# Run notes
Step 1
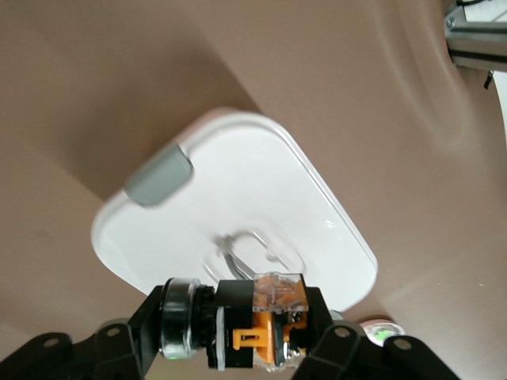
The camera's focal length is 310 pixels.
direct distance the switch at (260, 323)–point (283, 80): 35.0 cm.
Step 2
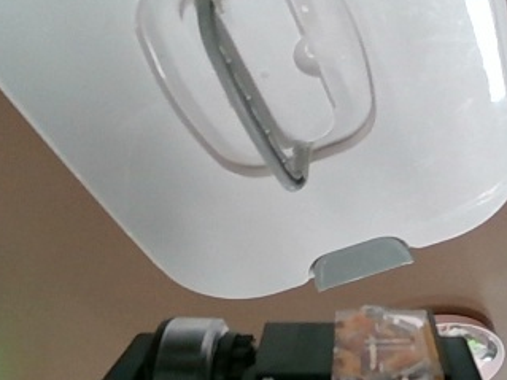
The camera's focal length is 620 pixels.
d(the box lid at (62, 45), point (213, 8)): 7.7 cm.
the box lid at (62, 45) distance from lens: 28.6 cm.
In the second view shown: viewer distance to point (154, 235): 37.3 cm.
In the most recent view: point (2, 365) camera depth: 72.9 cm.
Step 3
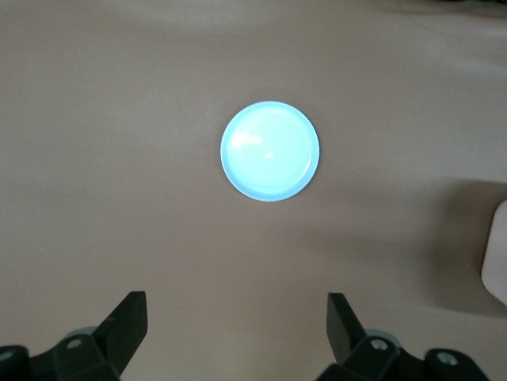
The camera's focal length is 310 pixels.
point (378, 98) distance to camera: 56.7 cm.
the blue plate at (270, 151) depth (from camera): 59.1 cm.
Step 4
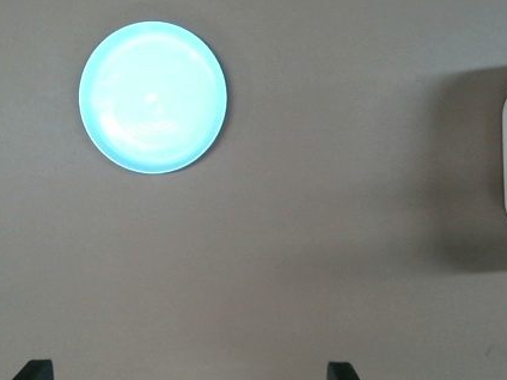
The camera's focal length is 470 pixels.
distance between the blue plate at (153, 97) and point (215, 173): 12.5 cm.
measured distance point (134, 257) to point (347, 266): 28.2 cm.
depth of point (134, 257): 60.7 cm.
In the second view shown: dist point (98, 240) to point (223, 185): 28.2 cm.
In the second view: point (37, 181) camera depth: 54.4 cm.
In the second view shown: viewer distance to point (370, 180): 34.8 cm.
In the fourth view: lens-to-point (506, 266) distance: 61.9 cm.
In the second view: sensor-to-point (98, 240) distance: 59.5 cm.
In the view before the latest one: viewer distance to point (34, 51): 61.9 cm.
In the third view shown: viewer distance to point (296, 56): 57.2 cm.
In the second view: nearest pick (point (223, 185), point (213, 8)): Point (213, 8).
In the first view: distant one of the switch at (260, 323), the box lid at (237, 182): The box lid.
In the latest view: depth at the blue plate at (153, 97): 58.5 cm.
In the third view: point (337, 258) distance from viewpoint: 60.9 cm.
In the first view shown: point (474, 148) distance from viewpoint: 52.3 cm.
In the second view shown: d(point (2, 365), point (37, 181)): 28.6 cm.
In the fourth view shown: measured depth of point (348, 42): 59.1 cm.
